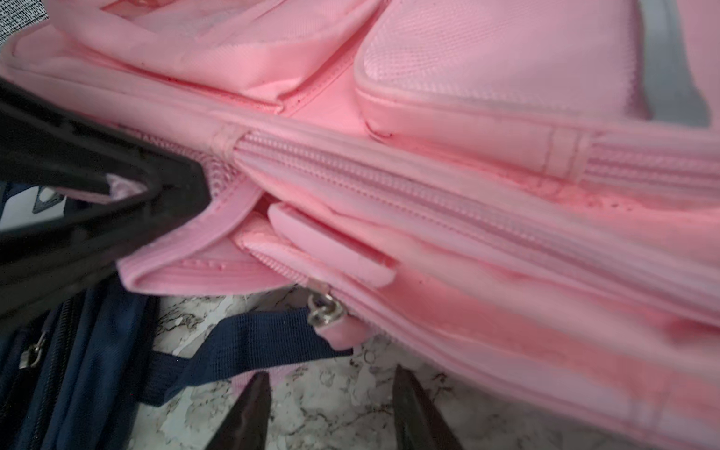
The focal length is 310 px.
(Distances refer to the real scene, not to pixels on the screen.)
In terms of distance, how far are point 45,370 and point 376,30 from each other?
0.22 m

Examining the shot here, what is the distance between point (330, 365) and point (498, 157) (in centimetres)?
12.0

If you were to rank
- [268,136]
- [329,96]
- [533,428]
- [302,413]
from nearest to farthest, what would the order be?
1. [268,136]
2. [329,96]
3. [533,428]
4. [302,413]

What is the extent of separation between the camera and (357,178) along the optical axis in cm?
7.5

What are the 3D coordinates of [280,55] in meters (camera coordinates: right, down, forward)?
(-0.024, -0.047, 0.091)

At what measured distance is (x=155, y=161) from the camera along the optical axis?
0.08m

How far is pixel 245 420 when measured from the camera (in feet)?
0.24

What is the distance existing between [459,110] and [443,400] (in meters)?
0.11

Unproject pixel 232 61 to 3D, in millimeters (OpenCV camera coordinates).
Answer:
(-38, -45, 89)

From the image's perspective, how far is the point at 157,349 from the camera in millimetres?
180

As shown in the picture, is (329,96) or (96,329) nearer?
(329,96)

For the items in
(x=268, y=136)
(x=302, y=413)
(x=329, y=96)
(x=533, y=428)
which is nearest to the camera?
(x=268, y=136)

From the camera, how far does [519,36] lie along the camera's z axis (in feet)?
0.31

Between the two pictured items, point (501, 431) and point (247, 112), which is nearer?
point (247, 112)

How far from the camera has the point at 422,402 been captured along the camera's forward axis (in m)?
0.08

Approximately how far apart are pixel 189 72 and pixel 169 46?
0.042 feet

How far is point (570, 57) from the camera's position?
8.6cm

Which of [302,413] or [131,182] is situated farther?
[302,413]

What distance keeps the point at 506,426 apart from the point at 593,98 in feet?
0.36

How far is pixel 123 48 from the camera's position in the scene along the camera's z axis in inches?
3.81

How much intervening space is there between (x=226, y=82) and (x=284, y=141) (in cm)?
3.3

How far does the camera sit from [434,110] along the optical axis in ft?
0.25

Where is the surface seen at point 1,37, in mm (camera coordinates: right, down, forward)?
(-514, -251, 400)
